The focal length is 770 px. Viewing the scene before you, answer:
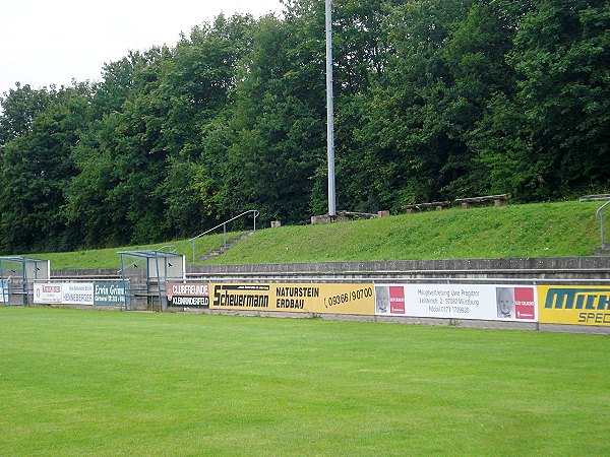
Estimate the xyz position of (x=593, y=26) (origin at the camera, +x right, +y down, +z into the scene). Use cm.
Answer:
(1421, -995, 3809)

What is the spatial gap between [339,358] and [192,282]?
1989cm

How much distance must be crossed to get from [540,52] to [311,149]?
72.2 feet

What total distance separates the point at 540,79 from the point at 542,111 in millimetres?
1591

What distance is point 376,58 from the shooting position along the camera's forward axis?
5850cm

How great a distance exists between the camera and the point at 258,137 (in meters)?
57.4

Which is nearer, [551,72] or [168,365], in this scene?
[168,365]

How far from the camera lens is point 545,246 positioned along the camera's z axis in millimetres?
29484

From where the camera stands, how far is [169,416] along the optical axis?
35.8 ft

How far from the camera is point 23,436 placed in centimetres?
1000

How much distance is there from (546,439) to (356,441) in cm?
222

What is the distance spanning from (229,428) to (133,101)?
73160 millimetres

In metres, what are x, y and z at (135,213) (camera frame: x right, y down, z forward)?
(-16.68, -1.45, 76.12)

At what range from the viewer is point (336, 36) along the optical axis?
185 feet

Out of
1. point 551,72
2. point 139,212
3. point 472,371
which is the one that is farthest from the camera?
point 139,212

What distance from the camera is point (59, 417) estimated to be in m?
11.1

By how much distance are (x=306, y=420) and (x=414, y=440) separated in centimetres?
177

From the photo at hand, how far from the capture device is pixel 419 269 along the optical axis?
30406 millimetres

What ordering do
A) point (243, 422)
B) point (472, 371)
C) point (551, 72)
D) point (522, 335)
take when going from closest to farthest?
point (243, 422) < point (472, 371) < point (522, 335) < point (551, 72)

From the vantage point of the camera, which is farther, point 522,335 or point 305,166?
point 305,166

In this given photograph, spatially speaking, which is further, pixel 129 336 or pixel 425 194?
pixel 425 194

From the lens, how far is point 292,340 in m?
21.0

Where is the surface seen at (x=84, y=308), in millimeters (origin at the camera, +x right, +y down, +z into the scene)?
(-11949, 4333, 41938)
